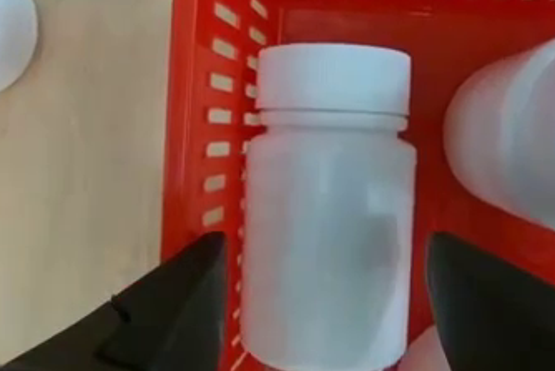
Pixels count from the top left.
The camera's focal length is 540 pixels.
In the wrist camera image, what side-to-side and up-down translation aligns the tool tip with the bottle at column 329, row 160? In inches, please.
0.1 in to the left, 0.7 in up

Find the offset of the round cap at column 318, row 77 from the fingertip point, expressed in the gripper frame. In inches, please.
0.2 in to the left, 1.3 in up, 0.6 in forward

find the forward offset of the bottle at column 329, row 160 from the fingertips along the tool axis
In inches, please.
0.4 in

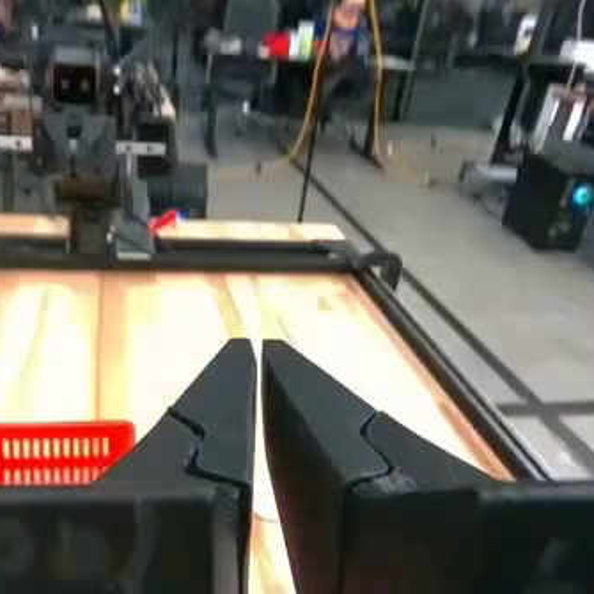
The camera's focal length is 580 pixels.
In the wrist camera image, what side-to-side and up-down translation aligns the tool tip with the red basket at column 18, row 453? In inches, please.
6.0 in to the left, 8.4 in down

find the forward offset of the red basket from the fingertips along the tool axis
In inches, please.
9.7 in

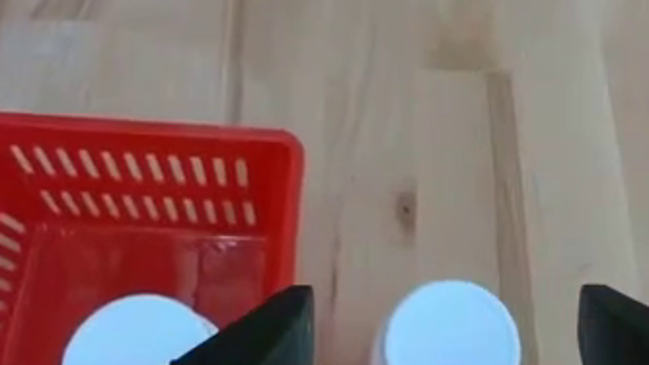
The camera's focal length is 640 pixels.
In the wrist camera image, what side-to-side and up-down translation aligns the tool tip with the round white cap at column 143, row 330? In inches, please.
2.9 in to the left, 1.1 in down

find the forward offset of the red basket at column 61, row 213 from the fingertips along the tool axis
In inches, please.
4.7 in

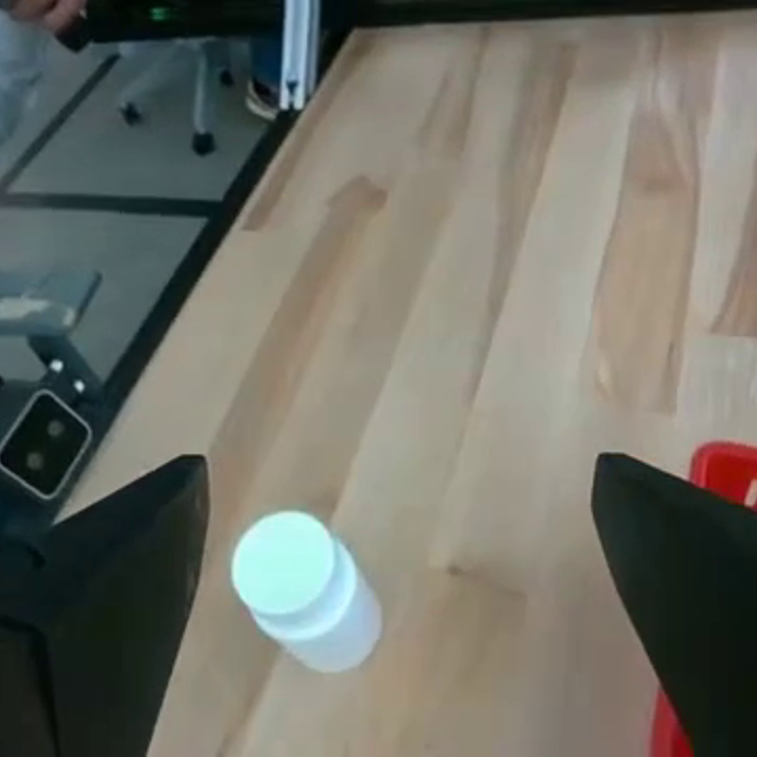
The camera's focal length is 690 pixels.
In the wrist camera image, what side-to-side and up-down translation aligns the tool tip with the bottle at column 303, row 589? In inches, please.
1.0 in to the left, 3.4 in down

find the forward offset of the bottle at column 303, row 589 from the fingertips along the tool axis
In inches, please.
3.3 in

